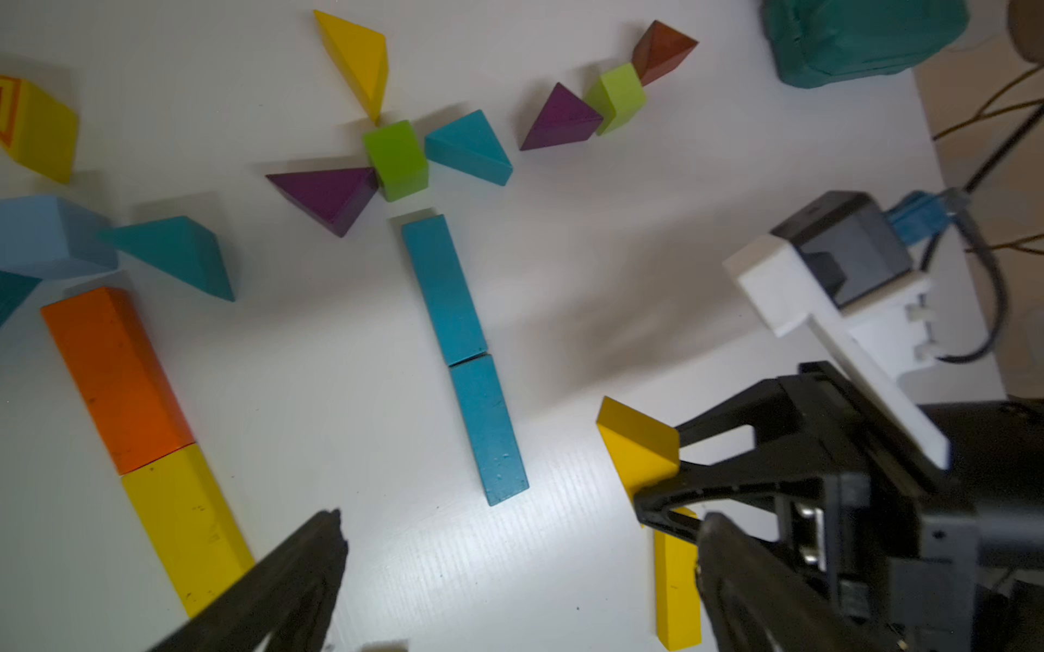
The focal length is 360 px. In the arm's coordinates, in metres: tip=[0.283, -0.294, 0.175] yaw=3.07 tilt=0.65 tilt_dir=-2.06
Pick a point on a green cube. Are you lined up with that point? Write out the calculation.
Green cube: pixel (395, 157)
Going straight down, the gripper lands at: (450, 433)
Error right in the picture ≈ -0.041 m
Error up in the picture ≈ 0.158 m
Picture right, in the arm's axes = (cos(yaw), sin(yaw)) = (cos(3.07), sin(3.07)) = (-0.997, 0.072)
Picture up, in the arm's axes = (-sin(yaw), cos(yaw)) = (-0.072, -0.997)
Move = error right * picture right + error up * picture up = -0.041 * (-0.997, 0.072) + 0.158 * (-0.072, -0.997) = (0.030, -0.160) m
Goal = tip + move = (0.283, -0.294) + (0.030, -0.160) = (0.313, -0.454) m
Distance to move = sqrt(0.030^2 + (-0.160)^2) = 0.163 m
Lined up (within 0.02 m)? 0.163 >= 0.02, so no
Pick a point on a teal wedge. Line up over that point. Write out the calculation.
Teal wedge: pixel (470, 146)
Going straight down, the gripper lands at: (450, 433)
Error right in the picture ≈ 0.004 m
Error up in the picture ≈ 0.173 m
Picture right, in the arm's axes = (cos(yaw), sin(yaw)) = (cos(3.07), sin(3.07)) = (-0.997, 0.072)
Picture up, in the arm's axes = (-sin(yaw), cos(yaw)) = (-0.072, -0.997)
Move = error right * picture right + error up * picture up = 0.004 * (-0.997, 0.072) + 0.173 * (-0.072, -0.997) = (-0.016, -0.172) m
Goal = tip + move = (0.283, -0.294) + (-0.016, -0.172) = (0.267, -0.466) m
Distance to move = sqrt((-0.016)^2 + (-0.172)^2) = 0.173 m
Lined up already (within 0.02 m)? 0.173 >= 0.02, so no
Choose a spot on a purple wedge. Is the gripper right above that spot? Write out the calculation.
Purple wedge: pixel (328, 195)
Going straight down, the gripper lands at: (450, 433)
Error right in the picture ≈ -0.077 m
Error up in the picture ≈ 0.133 m
Picture right, in the arm's axes = (cos(yaw), sin(yaw)) = (cos(3.07), sin(3.07)) = (-0.997, 0.072)
Picture up, in the arm's axes = (-sin(yaw), cos(yaw)) = (-0.072, -0.997)
Move = error right * picture right + error up * picture up = -0.077 * (-0.997, 0.072) + 0.133 * (-0.072, -0.997) = (0.067, -0.138) m
Goal = tip + move = (0.283, -0.294) + (0.067, -0.138) = (0.350, -0.432) m
Distance to move = sqrt(0.067^2 + (-0.138)^2) = 0.153 m
Lined up (within 0.02 m)? 0.153 >= 0.02, so no
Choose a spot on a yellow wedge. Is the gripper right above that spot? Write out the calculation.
Yellow wedge: pixel (356, 56)
Going straight down, the gripper lands at: (450, 433)
Error right in the picture ≈ -0.066 m
Error up in the picture ≈ 0.215 m
Picture right, in the arm's axes = (cos(yaw), sin(yaw)) = (cos(3.07), sin(3.07)) = (-0.997, 0.072)
Picture up, in the arm's axes = (-sin(yaw), cos(yaw)) = (-0.072, -0.997)
Move = error right * picture right + error up * picture up = -0.066 * (-0.997, 0.072) + 0.215 * (-0.072, -0.997) = (0.050, -0.219) m
Goal = tip + move = (0.283, -0.294) + (0.050, -0.219) = (0.333, -0.513) m
Distance to move = sqrt(0.050^2 + (-0.219)^2) = 0.225 m
Lined up (within 0.02 m)? 0.225 >= 0.02, so no
